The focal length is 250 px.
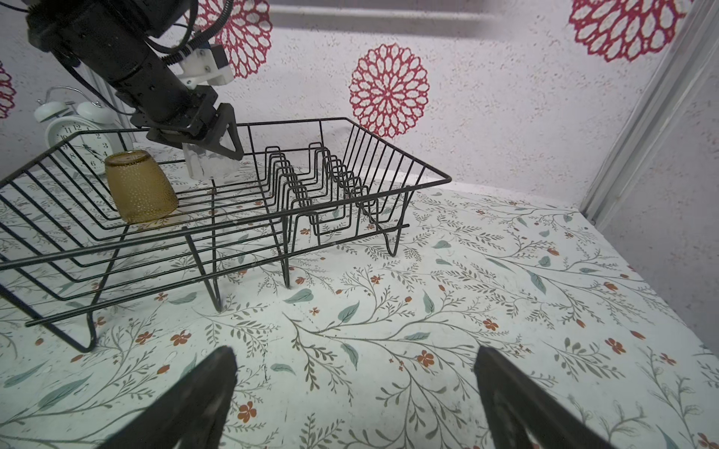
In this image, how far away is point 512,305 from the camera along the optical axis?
30.5cm

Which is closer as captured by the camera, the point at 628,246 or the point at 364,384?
the point at 364,384

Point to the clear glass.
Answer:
(211, 167)

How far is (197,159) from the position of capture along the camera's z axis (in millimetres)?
362

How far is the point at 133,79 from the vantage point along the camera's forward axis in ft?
0.821

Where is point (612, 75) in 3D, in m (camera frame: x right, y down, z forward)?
(0.449, -0.237, 0.440)

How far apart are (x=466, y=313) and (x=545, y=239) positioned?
9.34 inches

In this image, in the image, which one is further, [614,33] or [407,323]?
[614,33]

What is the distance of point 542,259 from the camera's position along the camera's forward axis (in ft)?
1.245

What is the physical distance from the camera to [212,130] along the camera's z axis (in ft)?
1.021

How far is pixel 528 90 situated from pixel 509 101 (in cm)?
3.5

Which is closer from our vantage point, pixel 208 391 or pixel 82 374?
pixel 208 391

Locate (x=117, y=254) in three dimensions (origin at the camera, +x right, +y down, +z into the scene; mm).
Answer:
(-319, 44, 335)

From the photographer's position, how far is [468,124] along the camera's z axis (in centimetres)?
53.1

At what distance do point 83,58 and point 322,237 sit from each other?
0.998ft

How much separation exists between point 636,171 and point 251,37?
801 mm

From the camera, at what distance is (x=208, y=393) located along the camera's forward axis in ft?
0.262

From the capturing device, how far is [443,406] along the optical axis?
0.708ft
